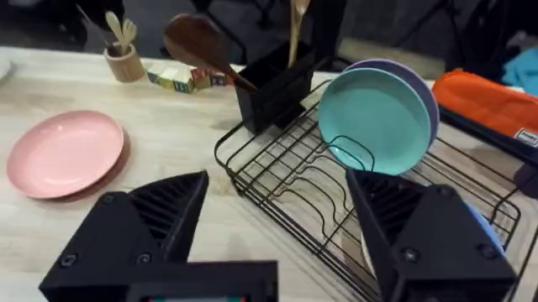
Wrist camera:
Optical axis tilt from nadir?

~35°

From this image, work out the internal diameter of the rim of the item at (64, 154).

~16 centimeters

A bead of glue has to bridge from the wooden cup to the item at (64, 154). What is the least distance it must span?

~10 centimeters

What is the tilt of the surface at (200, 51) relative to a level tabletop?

~82°

